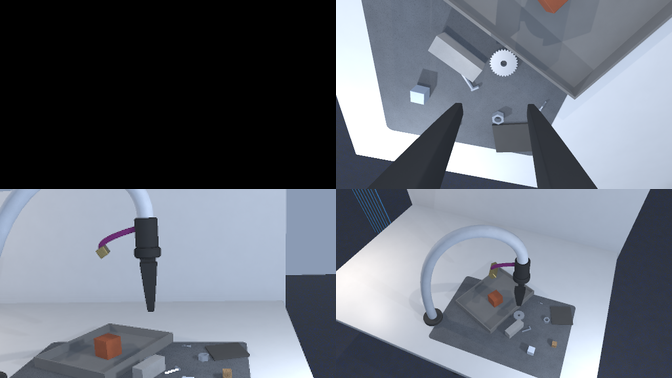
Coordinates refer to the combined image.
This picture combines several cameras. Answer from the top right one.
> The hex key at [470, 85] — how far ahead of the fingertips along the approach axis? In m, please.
Approximately 0.145 m.
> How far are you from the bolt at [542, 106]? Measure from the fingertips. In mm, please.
Approximately 197 mm.
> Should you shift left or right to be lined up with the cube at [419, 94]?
Left.
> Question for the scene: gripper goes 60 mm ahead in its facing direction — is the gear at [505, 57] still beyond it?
Yes.
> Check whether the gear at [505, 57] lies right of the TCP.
Yes.
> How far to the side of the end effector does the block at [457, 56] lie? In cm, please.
Left by 7.0 cm.
